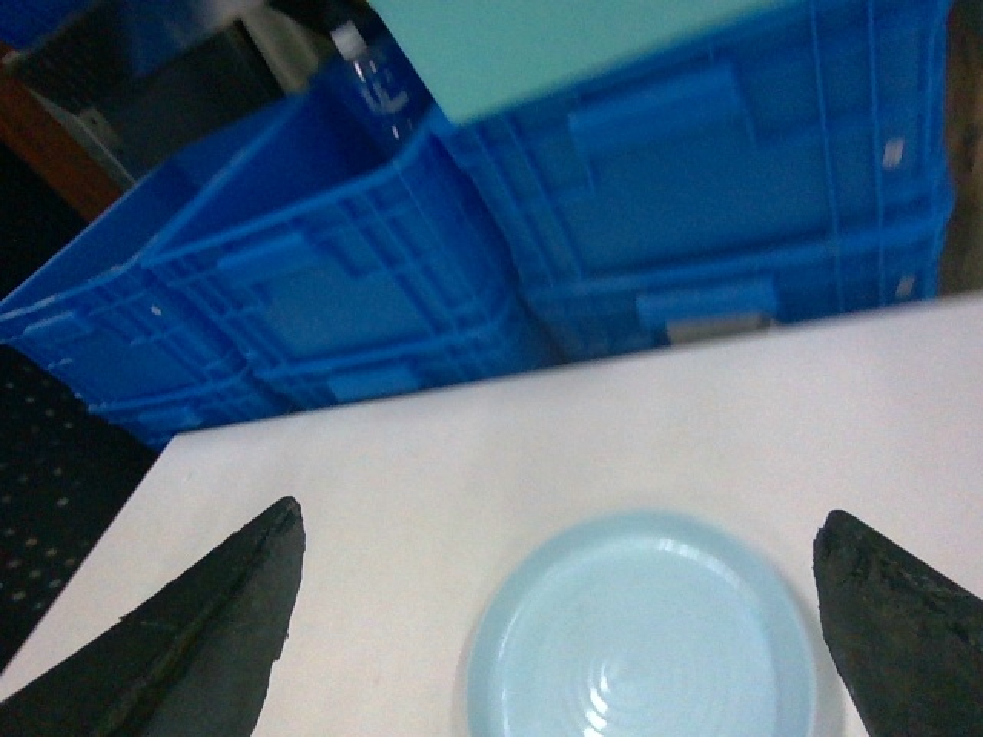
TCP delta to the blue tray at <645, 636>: right 7.1 cm, down 23.1 cm, forward 15.5 cm
